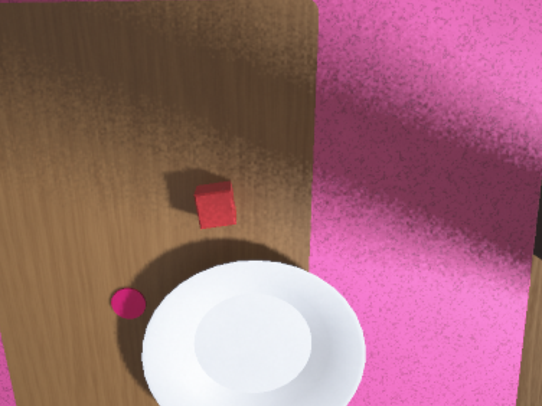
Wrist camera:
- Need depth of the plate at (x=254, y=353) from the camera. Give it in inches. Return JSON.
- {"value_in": 11.3}
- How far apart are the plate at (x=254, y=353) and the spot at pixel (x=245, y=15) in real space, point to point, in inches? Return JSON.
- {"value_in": 8.4}
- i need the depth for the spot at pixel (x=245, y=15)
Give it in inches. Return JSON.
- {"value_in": 8.8}
